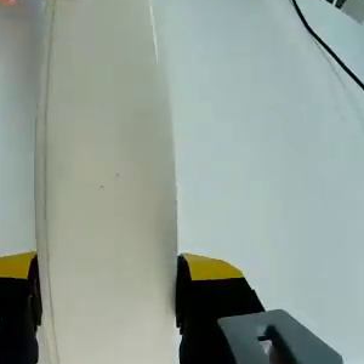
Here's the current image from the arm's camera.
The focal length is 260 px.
The surface at (157, 143) or the surface at (325, 184), which one's closer? The surface at (157, 143).
distance camera the surface at (35, 38) 16.3cm.
The surface at (158, 148) or the surface at (38, 49): which one is farther away from the camera? The surface at (38, 49).
How far back from the lens is the surface at (162, 239)? 10.4cm.
How far is the surface at (136, 175) from me, looking through this camera? 10.1cm.
